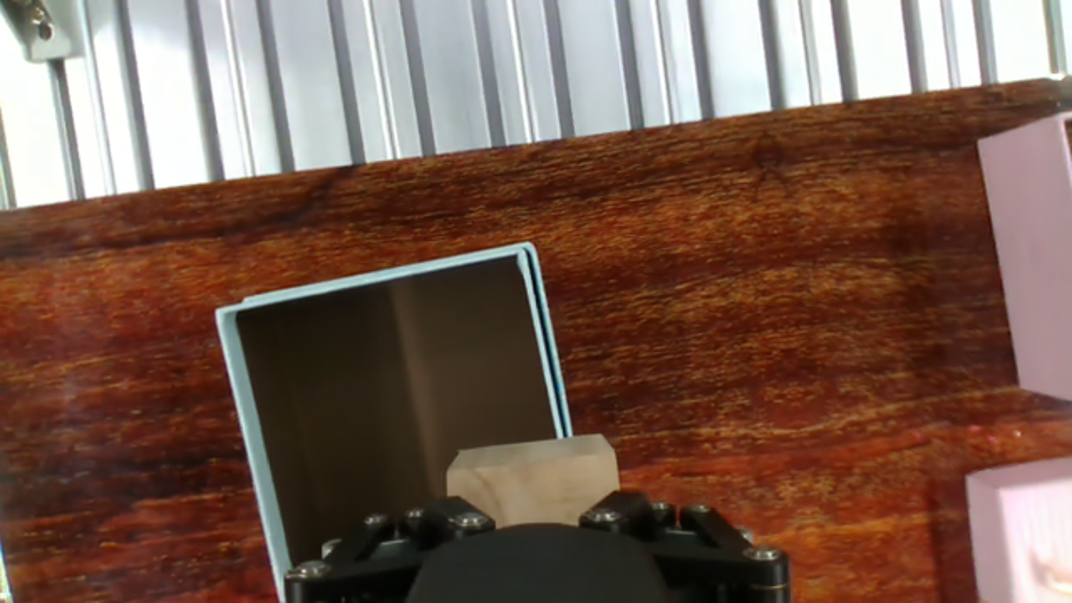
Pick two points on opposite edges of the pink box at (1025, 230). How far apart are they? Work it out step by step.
Actual size ~ 14.8 cm
Edge pixels: (1025, 126), (1025, 387)
Size in the image = 387 - 126 = 261 px
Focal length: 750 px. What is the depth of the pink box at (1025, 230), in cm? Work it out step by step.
Depth = focal length * actual size / size in the image = 750 * 14.8 / 261 = 42.5 cm
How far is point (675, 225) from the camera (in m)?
0.43
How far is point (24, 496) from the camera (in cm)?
44.1
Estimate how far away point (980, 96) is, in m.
0.43
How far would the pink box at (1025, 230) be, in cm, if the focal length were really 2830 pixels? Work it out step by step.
Depth = focal length * actual size / size in the image = 2830 * 14.8 / 261 = 160.5 cm
